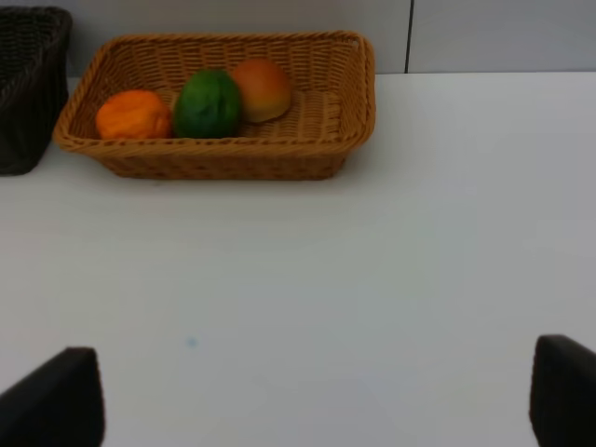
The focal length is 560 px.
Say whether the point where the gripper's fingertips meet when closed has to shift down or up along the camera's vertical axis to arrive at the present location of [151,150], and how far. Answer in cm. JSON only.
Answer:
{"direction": "up", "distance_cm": 9.8}

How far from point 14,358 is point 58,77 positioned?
0.298 m

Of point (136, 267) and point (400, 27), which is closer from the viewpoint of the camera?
point (136, 267)

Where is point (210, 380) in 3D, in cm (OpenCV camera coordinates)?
(-6.2, 11.0, 40.7)

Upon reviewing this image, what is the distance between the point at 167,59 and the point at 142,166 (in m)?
0.158

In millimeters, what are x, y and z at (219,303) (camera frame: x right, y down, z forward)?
(-62, 60, 453)

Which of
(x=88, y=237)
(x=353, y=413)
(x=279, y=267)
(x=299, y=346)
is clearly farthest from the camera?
(x=88, y=237)

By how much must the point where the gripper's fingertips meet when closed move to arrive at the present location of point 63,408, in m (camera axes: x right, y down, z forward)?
(-0.046, 0.002, -0.018)

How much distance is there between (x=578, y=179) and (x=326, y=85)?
27.4 cm

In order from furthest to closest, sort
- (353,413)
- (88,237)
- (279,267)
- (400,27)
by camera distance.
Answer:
(400,27), (88,237), (279,267), (353,413)

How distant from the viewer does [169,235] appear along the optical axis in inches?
19.95

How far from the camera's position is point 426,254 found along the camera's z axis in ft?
1.549

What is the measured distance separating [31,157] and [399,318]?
395 millimetres

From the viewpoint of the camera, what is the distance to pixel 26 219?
53.3 cm

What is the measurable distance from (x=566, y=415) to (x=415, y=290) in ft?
1.133

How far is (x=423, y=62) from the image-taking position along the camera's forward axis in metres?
0.642

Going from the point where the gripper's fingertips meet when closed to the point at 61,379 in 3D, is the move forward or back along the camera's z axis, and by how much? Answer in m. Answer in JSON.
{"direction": "back", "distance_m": 0.019}

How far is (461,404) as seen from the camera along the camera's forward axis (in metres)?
0.382

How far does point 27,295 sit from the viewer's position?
471 millimetres

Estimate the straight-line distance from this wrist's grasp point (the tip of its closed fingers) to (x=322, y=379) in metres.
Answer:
0.292

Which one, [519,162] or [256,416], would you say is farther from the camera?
[519,162]

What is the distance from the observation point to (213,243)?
1.628 ft

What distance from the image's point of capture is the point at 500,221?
19.34 inches

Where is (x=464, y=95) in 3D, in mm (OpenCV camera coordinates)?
(183, -145, 618)

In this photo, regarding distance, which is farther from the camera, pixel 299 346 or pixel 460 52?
pixel 460 52

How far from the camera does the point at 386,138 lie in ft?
1.900

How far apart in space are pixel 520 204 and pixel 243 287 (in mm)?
256
